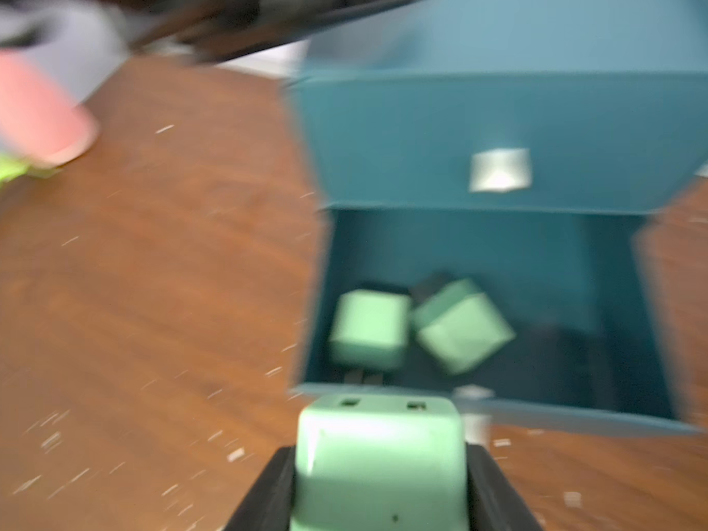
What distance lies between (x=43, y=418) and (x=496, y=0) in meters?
0.459

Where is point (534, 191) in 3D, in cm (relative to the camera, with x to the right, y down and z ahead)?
(9.3, -3.5, 17.7)

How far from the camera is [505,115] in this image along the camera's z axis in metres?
0.145

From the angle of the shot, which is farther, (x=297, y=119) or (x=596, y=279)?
(x=596, y=279)

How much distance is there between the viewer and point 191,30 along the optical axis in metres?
0.117

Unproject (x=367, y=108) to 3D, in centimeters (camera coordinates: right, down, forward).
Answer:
(0.6, -6.2, 14.8)

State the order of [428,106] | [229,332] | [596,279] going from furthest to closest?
1. [229,332]
2. [596,279]
3. [428,106]

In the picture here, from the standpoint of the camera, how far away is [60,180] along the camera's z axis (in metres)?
0.468

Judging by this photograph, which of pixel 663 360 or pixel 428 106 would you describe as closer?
pixel 428 106

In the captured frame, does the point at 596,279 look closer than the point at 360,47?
No

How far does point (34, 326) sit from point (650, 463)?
22.65 inches

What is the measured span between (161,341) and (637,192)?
38.8 cm

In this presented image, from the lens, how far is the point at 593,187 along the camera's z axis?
17.0cm

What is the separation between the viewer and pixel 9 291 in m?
0.390

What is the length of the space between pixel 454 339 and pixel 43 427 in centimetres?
36.8

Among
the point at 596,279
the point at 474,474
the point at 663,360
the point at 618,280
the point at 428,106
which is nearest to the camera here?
the point at 474,474

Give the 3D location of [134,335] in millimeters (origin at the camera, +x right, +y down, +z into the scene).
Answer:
(-219, 66, 351)

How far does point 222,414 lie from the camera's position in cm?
30.7

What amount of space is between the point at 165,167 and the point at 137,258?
0.430 ft

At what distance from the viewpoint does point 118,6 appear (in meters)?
0.112

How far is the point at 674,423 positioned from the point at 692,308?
233 millimetres

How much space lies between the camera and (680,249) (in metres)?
0.344

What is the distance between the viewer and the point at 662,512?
0.246m
